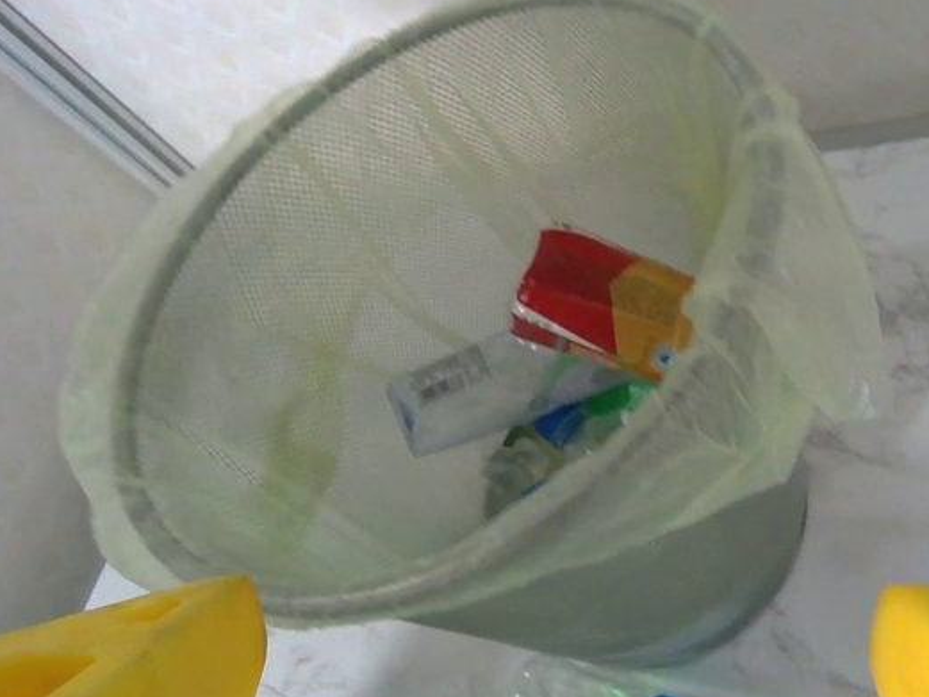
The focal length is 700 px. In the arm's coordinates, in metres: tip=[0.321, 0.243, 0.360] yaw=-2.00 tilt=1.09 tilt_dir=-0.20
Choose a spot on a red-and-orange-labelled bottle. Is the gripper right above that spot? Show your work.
Red-and-orange-labelled bottle: pixel (600, 316)
Spot straight below the gripper: below the picture
Offset right in the picture ≈ -0.053 m
Offset up in the picture ≈ 0.184 m
Picture right, in the arm's axes = (cos(yaw), sin(yaw)) = (cos(-2.00), sin(-2.00)) = (-0.416, -0.909)
Picture up, in the arm's axes = (-sin(yaw), cos(yaw)) = (0.909, -0.416)
Move = offset right × picture right + offset up × picture up = -0.053 × (-0.416, -0.909) + 0.184 × (0.909, -0.416) = (0.189, -0.028) m
Goal = tip + move = (0.321, 0.243) + (0.189, -0.028) = (0.510, 0.215) m
Distance to move = √(0.189² + (-0.028)²) = 0.191 m
Lined up (within 0.02 m)? 0.191 ≥ 0.02, so no
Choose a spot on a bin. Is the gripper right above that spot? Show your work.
Bin: pixel (225, 271)
Spot straight below the gripper: below the picture
Offset right in the picture ≈ -0.201 m
Offset up in the picture ≈ 0.187 m
Picture right, in the arm's axes = (cos(yaw), sin(yaw)) = (cos(-2.00), sin(-2.00)) = (-0.416, -0.909)
Picture up, in the arm's axes = (-sin(yaw), cos(yaw)) = (0.909, -0.416)
Move = offset right × picture right + offset up × picture up = -0.201 × (-0.416, -0.909) + 0.187 × (0.909, -0.416) = (0.254, 0.105) m
Goal = tip + move = (0.321, 0.243) + (0.254, 0.105) = (0.575, 0.348) m
Distance to move = √(0.254² + 0.105²) = 0.275 m
Lined up (within 0.02 m)? 0.275 ≥ 0.02, so no
